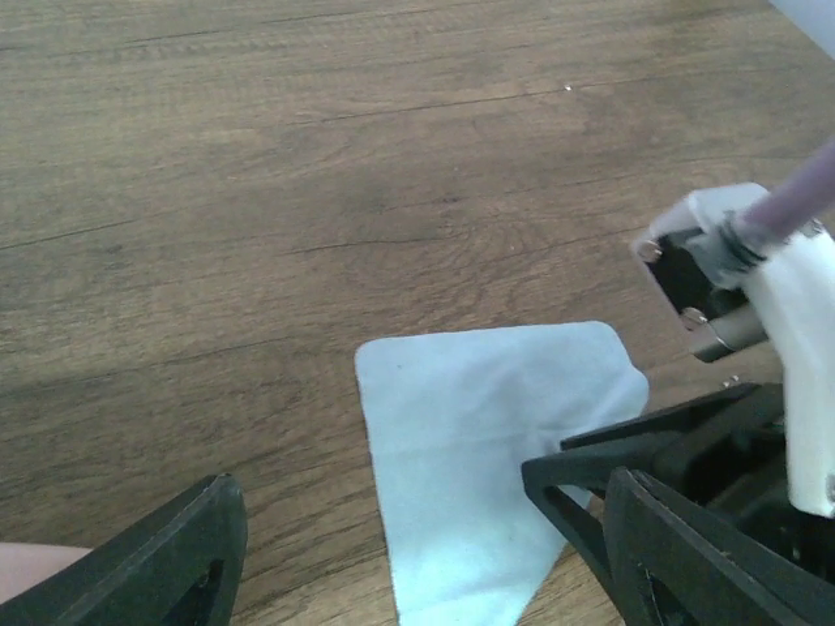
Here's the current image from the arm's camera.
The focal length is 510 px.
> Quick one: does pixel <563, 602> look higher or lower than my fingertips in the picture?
Pixel <563, 602> is lower in the picture.
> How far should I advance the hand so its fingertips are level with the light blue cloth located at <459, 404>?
Approximately 117 mm.
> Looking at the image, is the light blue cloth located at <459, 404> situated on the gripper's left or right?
I'd say right.
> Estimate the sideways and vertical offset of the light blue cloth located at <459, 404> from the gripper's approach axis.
It's 16 mm right and 58 mm down in the gripper's frame.
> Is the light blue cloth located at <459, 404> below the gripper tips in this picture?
No.
